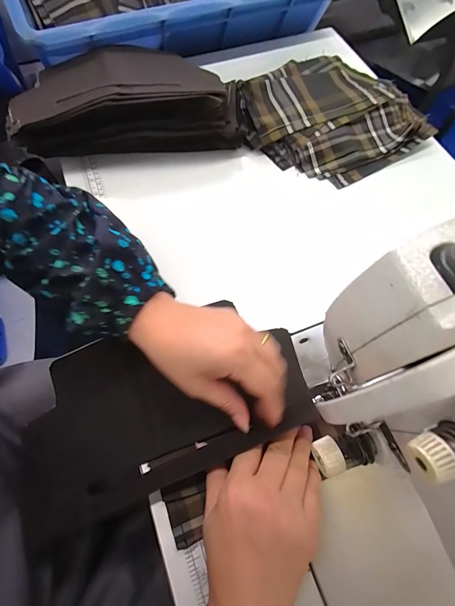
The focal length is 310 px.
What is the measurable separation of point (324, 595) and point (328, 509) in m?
0.061

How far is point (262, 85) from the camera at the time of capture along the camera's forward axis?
0.440 metres

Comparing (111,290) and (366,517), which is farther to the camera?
(366,517)

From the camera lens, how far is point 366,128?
0.457 m

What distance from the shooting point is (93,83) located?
0.403 m

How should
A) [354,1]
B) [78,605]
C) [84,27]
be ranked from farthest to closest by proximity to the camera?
[354,1]
[84,27]
[78,605]

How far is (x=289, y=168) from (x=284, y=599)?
45.7 cm

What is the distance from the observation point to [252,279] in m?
0.485

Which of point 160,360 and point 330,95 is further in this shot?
point 330,95

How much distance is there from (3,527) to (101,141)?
42.0cm

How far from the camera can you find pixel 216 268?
1.599 feet

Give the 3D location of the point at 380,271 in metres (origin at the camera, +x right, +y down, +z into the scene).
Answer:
(0.068, -0.014, 0.139)

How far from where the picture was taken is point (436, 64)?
1088 mm

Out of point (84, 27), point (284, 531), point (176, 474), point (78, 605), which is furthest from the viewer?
point (84, 27)

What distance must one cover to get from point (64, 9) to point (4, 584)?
717 millimetres

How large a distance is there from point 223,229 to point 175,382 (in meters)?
0.282

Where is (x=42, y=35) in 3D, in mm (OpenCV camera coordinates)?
(-253, -366, 423)

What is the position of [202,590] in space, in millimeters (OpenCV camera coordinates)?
(-21, 233, 250)

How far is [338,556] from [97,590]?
0.916 ft

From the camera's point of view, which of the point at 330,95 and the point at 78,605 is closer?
the point at 78,605

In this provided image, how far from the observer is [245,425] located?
270 mm

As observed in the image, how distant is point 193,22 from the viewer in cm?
48.8

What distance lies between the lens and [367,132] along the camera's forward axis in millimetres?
458
